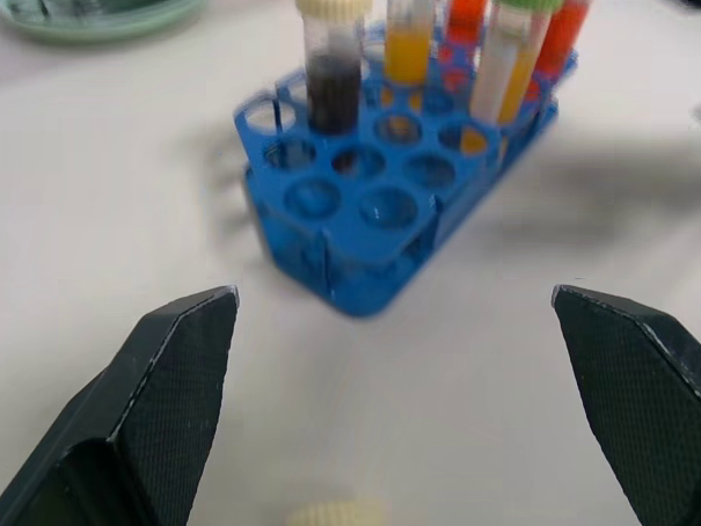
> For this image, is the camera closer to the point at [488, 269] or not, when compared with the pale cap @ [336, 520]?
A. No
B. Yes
A
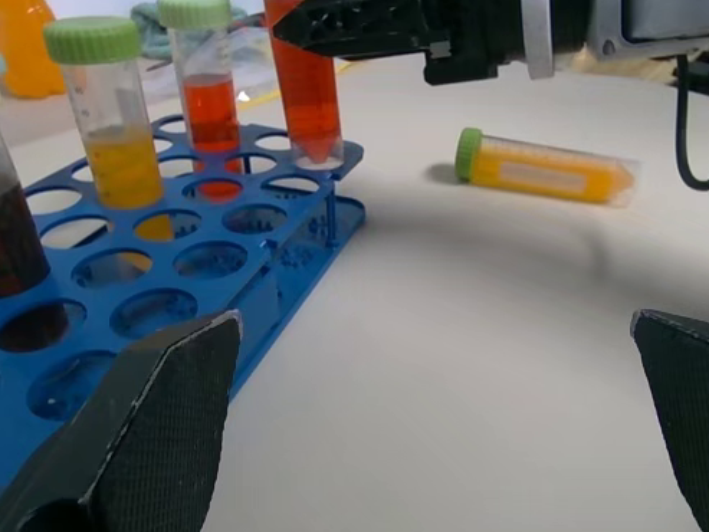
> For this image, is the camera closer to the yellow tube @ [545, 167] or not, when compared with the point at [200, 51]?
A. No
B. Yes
A
